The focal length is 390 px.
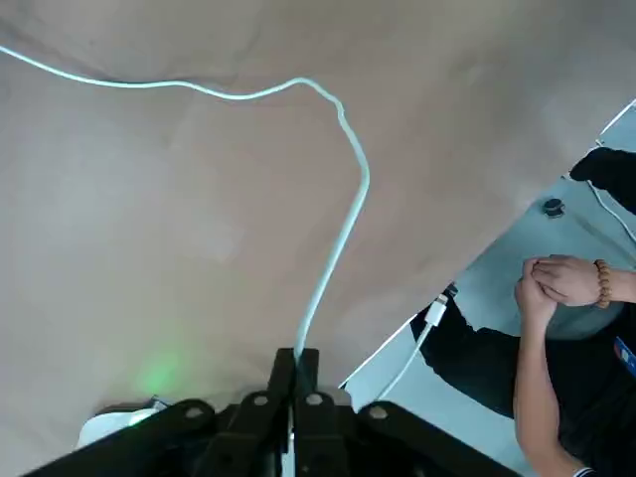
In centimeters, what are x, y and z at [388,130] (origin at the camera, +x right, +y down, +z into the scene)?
(6.8, -11.3, 38.3)

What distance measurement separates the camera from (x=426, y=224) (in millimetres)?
430

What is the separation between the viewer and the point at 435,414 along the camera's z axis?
1.56 metres

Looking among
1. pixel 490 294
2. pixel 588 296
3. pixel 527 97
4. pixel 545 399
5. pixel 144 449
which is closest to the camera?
pixel 144 449

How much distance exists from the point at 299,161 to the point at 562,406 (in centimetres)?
84.2

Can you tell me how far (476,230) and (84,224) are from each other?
0.44 m

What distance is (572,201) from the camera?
3.919 ft

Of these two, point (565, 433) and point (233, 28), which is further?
point (565, 433)

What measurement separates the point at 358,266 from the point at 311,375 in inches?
13.11

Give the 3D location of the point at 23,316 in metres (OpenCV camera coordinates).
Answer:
(-0.379, 0.093, 0.489)

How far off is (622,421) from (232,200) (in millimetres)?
904

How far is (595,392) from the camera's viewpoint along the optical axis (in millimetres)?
832

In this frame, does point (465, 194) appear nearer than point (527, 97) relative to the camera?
No

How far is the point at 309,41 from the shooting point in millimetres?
346

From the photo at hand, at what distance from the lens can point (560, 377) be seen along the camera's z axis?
0.86m

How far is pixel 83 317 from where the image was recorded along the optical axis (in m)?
0.49

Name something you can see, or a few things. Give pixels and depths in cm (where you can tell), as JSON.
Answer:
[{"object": "cable", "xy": [333, 252]}, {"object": "person", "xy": [566, 369], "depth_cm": 86.8}]

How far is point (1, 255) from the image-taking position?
1.470 feet
